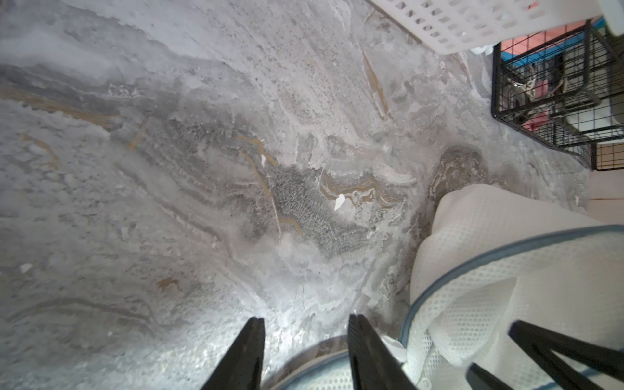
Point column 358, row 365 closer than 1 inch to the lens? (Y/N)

N

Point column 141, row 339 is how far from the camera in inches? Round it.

4 inches

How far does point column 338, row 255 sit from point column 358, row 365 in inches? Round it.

3 inches

